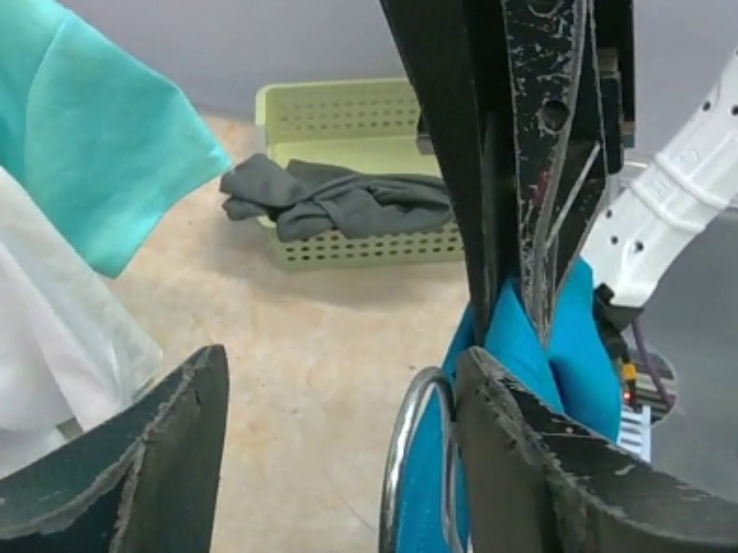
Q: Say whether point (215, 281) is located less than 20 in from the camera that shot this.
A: nope
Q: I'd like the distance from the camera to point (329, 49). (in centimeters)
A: 84.2 cm
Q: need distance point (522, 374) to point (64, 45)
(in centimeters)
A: 29.2 cm
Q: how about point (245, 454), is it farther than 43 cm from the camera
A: yep
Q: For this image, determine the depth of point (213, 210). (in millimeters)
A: 813 mm
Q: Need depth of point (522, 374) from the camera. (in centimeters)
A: 21.5 cm
